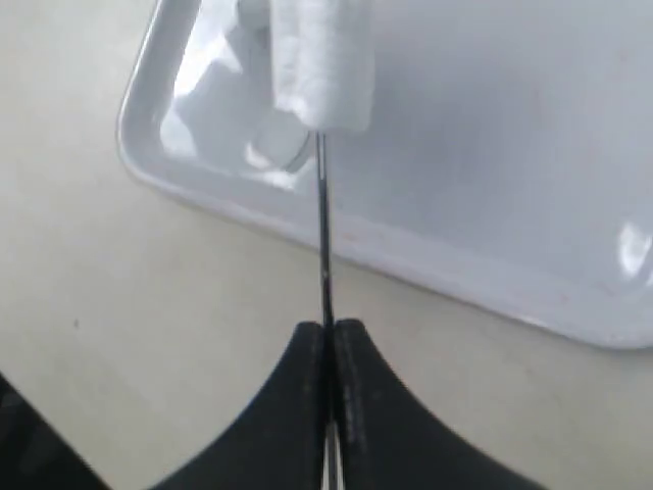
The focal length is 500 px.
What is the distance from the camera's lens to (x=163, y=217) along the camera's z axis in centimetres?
25.5

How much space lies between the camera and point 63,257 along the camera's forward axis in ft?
0.903

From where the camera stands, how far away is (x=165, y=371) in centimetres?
24.3

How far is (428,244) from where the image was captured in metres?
0.204

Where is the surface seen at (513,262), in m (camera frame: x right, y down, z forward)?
(0.072, 0.015, 0.192)

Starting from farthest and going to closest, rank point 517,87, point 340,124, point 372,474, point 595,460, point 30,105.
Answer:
point 30,105 > point 517,87 > point 595,460 > point 340,124 > point 372,474

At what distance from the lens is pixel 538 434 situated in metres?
0.184

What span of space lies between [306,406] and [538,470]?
0.466 feet

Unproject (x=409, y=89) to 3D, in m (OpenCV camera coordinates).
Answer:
(0.036, -0.058, 0.216)

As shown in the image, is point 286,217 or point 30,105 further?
point 30,105

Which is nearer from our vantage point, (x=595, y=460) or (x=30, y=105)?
(x=595, y=460)

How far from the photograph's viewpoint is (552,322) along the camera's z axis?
183 millimetres

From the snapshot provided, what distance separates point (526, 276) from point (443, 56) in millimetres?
96

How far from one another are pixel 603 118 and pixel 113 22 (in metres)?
0.252

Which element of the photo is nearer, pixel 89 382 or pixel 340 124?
pixel 340 124

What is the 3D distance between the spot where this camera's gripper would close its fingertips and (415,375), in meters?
0.092

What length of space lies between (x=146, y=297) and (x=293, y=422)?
0.643 feet

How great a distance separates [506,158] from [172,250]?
0.527 ft

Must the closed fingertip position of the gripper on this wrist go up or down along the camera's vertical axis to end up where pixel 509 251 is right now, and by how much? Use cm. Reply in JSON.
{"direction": "up", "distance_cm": 2.3}

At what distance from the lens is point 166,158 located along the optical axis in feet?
0.842

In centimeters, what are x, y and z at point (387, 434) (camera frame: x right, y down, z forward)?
(0.9, 3.0, 7.2)

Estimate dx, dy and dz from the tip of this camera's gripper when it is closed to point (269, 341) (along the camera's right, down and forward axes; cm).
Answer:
(-2.6, 1.9, 10.6)

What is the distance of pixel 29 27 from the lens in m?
0.309

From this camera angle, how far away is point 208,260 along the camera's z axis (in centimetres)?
24.3

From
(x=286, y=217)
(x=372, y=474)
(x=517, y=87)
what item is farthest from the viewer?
(x=286, y=217)

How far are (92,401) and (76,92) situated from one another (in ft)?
0.555

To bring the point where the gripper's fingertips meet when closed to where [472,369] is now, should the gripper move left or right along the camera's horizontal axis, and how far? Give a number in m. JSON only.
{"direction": "right", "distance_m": 0.055}
